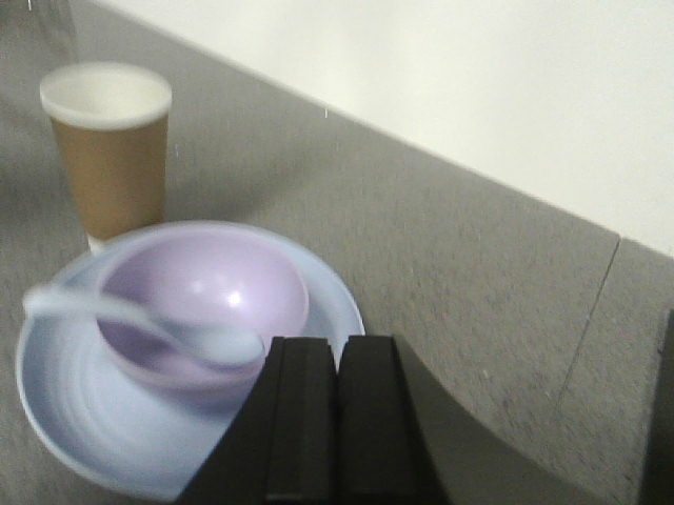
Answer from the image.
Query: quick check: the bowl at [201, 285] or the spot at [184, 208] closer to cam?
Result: The bowl at [201, 285].
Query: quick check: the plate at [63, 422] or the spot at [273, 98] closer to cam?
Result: The plate at [63, 422].
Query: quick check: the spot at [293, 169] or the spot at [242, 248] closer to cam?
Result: The spot at [242, 248].
